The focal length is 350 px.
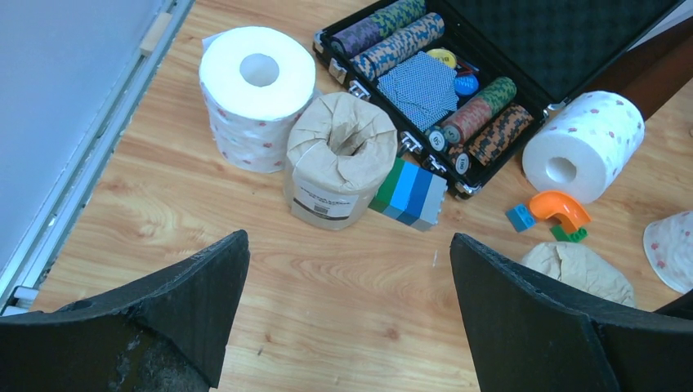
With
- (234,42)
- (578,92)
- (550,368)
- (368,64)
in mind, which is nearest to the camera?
(550,368)

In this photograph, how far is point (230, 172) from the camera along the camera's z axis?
0.41m

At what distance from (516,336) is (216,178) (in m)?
0.38

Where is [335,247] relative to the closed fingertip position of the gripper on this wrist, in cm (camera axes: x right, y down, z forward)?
(-1.9, 3.7, 25.6)

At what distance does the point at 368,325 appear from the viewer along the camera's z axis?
1.247 ft

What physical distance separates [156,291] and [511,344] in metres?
0.09

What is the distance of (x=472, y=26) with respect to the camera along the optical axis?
1.771 feet

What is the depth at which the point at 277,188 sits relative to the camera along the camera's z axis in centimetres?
41.7

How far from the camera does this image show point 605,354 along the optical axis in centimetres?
6.0

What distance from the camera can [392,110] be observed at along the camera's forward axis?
44.9 centimetres

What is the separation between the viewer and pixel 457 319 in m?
0.41

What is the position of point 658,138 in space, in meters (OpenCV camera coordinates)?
(0.527, -0.105, 0.603)

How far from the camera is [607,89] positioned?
0.51m

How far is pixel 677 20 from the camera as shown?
45.3 centimetres

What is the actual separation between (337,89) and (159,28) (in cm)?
27.1

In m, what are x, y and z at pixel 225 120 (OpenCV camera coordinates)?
(-0.120, -0.074, 0.331)

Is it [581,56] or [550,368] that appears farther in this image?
[581,56]

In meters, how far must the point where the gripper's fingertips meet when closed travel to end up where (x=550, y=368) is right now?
0.09

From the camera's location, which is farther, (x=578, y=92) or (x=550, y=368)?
(x=578, y=92)

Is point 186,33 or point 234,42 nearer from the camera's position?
point 234,42

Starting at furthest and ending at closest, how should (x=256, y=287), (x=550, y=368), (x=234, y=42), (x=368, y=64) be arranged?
(x=368, y=64)
(x=256, y=287)
(x=234, y=42)
(x=550, y=368)

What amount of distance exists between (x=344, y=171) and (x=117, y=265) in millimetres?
247

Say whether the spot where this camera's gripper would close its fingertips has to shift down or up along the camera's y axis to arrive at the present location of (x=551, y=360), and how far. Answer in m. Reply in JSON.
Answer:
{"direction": "down", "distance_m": 0.018}

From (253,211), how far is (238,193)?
2.8cm

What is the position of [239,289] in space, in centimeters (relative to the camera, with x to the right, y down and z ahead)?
(-4.5, 3.6, 14.0)

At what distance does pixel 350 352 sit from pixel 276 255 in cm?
12.9

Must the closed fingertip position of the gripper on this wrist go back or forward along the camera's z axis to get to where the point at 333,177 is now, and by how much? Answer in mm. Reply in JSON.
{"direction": "forward", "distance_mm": 158}
